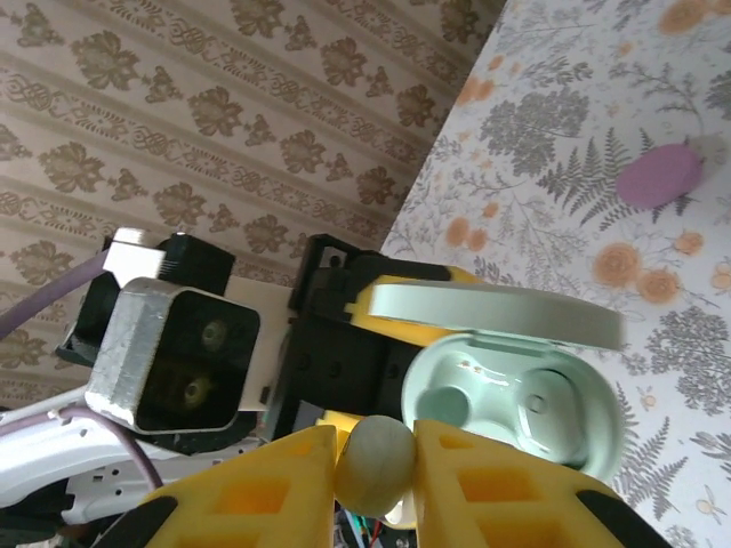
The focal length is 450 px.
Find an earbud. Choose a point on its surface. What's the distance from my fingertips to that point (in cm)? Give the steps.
Where the fingertips would meet: pixel (374, 443), depth ≈ 9.3 cm
Earbud: pixel (549, 433), depth ≈ 10.3 cm
Ahead = object depth − fingertip depth = 10.3 − 9.3 = 1.0 cm
Right of the fingertips ≈ 4.1 cm
Down from the fingertips ≈ 0.2 cm
Distance = √(ahead² + right² + down²) = √(1.0² + 4.1² + 0.2²) = 4.2 cm
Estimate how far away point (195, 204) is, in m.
0.65
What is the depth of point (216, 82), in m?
0.59
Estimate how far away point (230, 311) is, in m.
0.14
